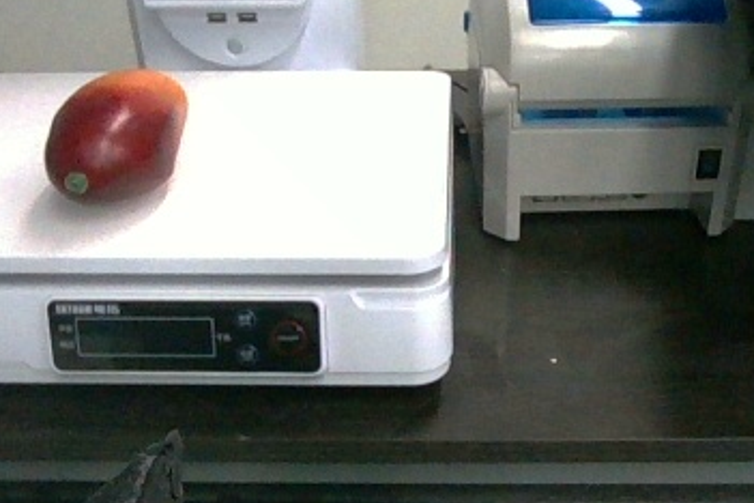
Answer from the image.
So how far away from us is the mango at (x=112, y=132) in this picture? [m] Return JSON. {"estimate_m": 0.417}
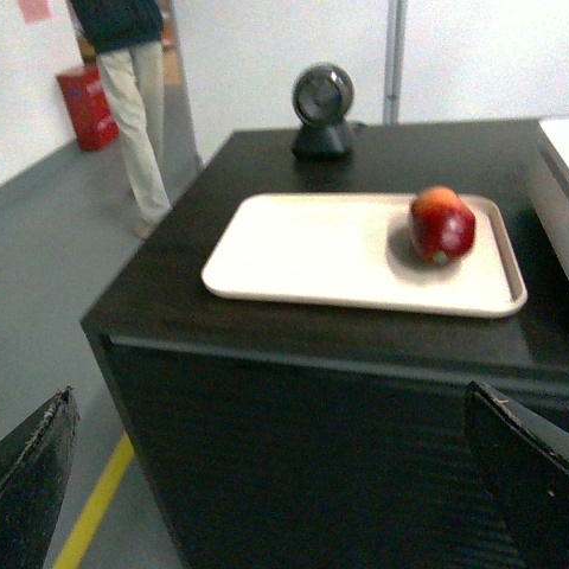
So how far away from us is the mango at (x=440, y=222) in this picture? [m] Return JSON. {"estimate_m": 0.448}
